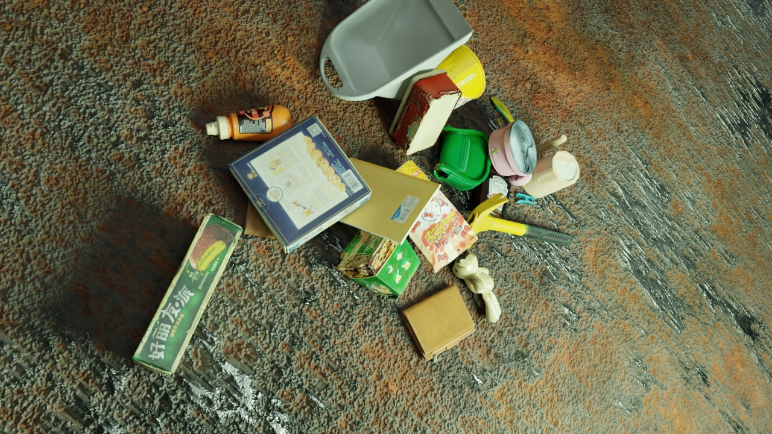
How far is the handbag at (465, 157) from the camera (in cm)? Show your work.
Edge pixels: (470, 129), (456, 189)
Real size ≈ 13.3 cm
Apparent size = √((470 - 456)² + (189 - 129)²) = 62 px
Focal length ≈ 550 px
Distance = focal length × real size / apparent size = 550 × 13.3 / 62 = 118.0 cm
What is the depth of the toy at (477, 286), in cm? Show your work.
Edge pixels: (456, 260), (498, 319)
Real size ≈ 14.8 cm
Apparent size = √((498 - 456)² + (319 - 260)²) = 72 px
Distance = focal length × real size / apparent size = 550 × 14.8 / 72 = 113.1 cm
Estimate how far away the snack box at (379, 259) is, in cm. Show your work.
Edge pixels: (349, 243), (411, 279)
Real size ≈ 13.2 cm
Apparent size = √((411 - 349)² + (279 - 243)²) = 72 px
Distance = focal length × real size / apparent size = 550 × 13.2 / 72 = 100.8 cm
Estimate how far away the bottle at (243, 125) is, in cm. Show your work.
Edge pixels: (207, 134), (291, 117)
Real size ≈ 15.4 cm
Apparent size = √((291 - 207)² + (134 - 117)²) = 86 px
Distance = focal length × real size / apparent size = 550 × 15.4 / 86 = 98.5 cm
